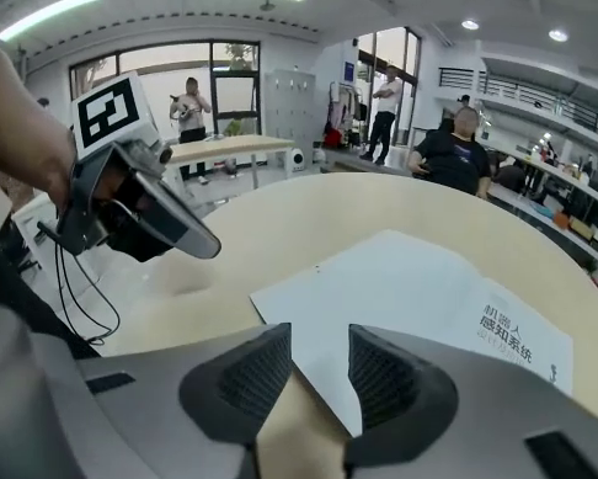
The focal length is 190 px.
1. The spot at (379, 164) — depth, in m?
2.927 metres
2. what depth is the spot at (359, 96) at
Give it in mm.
3625 millimetres
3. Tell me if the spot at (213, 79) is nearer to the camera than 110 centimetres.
no
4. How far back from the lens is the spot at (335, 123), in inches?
149.8 inches
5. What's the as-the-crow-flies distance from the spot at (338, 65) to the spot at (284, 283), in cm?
516.4 centimetres
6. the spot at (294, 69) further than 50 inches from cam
yes
